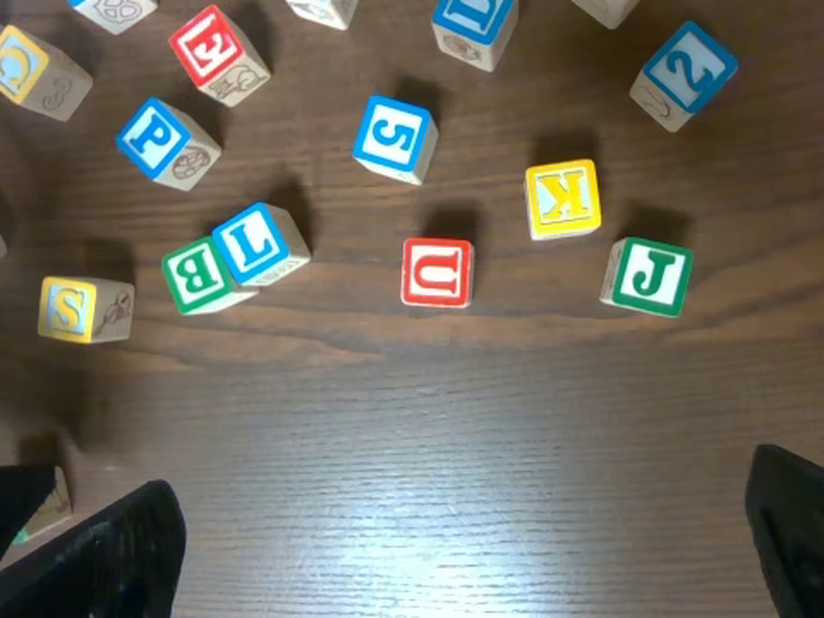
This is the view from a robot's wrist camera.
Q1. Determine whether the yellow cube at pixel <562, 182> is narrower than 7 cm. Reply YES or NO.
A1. YES.

